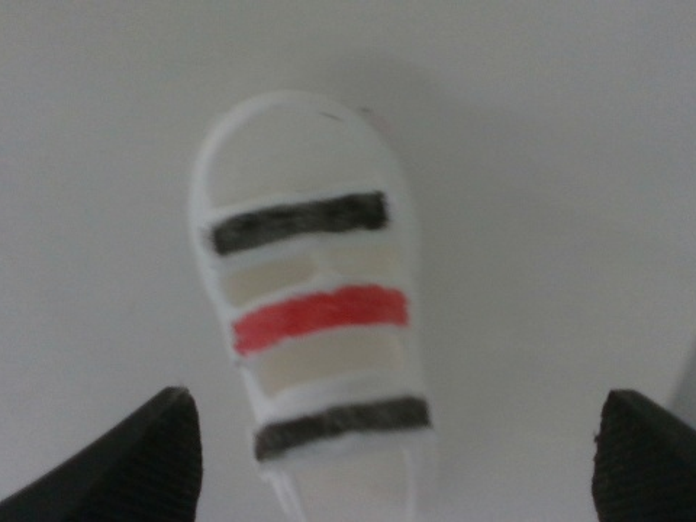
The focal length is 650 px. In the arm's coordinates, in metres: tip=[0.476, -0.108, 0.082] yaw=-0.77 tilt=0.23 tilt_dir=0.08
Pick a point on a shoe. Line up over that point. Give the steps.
Shoe: pixel (311, 332)
Spot straight below the gripper: (368, 380)
Error right in the picture ≈ -0.013 m
Error up in the picture ≈ 0.012 m
Picture right, in the arm's axes = (cos(yaw), sin(yaw)) = (cos(-0.77), sin(-0.77)) = (0.718, -0.696)
Picture up, in the arm's axes = (-sin(yaw), cos(yaw)) = (0.696, 0.718)
Move = error right × picture right + error up × picture up = -0.013 × (0.718, -0.696) + 0.012 × (0.696, 0.718) = (-0.001, 0.018) m
New position = tip + move = (0.476, -0.108) + (-0.001, 0.018) = (0.475, -0.090) m
Distance to move = √((-0.001)² + 0.018²) = 0.018 m
Lined up before the move (within 0.02 m)? 0.018 < 0.02, so yes
